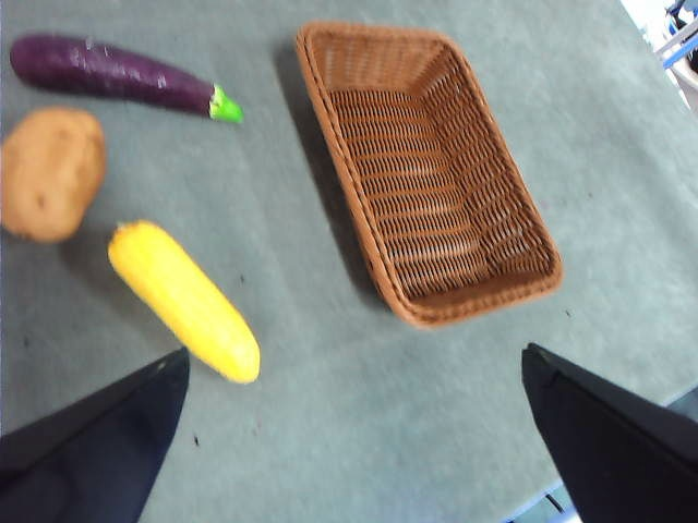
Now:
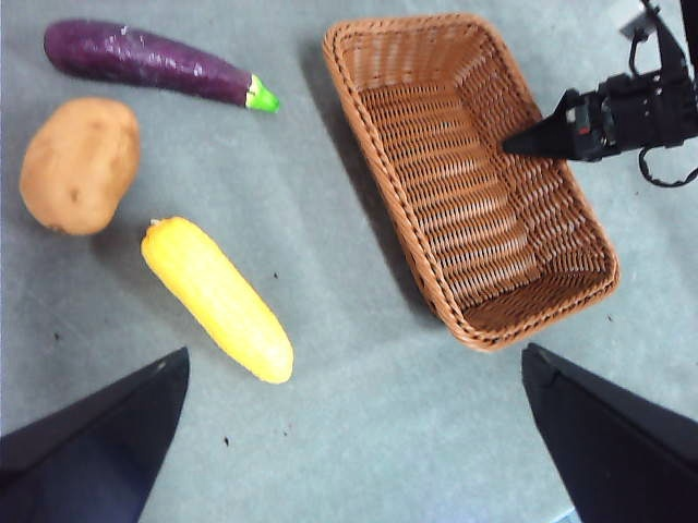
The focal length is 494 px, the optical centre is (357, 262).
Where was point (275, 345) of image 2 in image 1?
[242, 344]
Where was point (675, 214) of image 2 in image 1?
[628, 214]
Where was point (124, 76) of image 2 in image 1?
[90, 89]
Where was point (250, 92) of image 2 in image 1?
[213, 103]
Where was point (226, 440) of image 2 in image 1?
[195, 440]
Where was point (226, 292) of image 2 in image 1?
[192, 294]
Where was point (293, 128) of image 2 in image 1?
[258, 137]
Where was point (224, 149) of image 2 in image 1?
[189, 158]
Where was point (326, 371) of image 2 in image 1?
[294, 369]
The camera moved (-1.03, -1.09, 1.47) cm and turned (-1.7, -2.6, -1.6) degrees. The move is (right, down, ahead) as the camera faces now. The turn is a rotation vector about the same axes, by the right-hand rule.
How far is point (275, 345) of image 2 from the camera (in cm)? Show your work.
Same point in image 1: (242, 344)
Lens distortion: small
Corrected for the turn = (242, 344) rotated by (1.7, 2.6, 1.6) degrees = (264, 325)
Disparity in y = 325 − 345 = -20 px
Pixels from centre = 325 − 262 = 63 px
Depth = (focal length × move down − pixels from centre × move ahead) ÷ disparity = (494 × (-1.09) − 63 × 1.47) ÷ (-20) = (-538.46 − 92.61) ÷ (-20) = -631.07 ÷ (-20) = 31.6 cm
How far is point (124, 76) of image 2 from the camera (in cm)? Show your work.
Same point in image 1: (90, 89)
Lens distortion: small
Corrected for the turn = (90, 89) rotated by (1.7, 2.6, 1.6) degrees = (121, 70)
Disparity in y = 70 − 76 = -6 px, too small to triangulate
Estimated depth ≈ 36.7 cm
